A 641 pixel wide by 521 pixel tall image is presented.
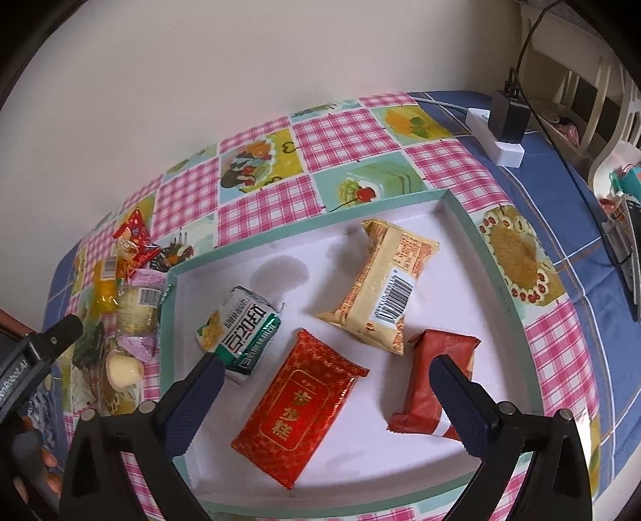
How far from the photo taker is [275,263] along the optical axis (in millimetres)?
230

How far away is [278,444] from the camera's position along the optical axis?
0.151 metres

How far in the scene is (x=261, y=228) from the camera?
0.838 feet

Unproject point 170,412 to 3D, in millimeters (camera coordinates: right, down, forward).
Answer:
(-49, 42, 59)

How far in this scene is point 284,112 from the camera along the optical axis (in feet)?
1.129

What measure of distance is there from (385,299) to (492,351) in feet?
0.339

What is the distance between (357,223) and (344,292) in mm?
66

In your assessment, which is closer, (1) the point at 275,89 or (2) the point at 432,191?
(2) the point at 432,191

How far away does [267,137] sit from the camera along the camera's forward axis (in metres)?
0.323

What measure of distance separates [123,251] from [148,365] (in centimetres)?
15.5

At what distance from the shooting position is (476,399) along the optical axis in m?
0.065

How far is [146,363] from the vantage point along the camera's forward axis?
8.46 inches

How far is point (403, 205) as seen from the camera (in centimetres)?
21.0

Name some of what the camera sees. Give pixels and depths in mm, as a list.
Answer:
- dark red packet (418, 390): 137 mm
- black plug (500, 132): 209 mm
- bright red packet (298, 413): 158 mm
- green-white packet (240, 331): 178 mm
- tan packet (384, 281): 159 mm

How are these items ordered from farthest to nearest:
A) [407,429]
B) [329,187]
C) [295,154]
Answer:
1. [295,154]
2. [329,187]
3. [407,429]

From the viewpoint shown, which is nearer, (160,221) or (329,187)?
(329,187)

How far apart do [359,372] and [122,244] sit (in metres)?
0.322

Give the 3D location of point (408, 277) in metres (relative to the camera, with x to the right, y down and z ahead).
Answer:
(0.057, -0.003, 0.162)
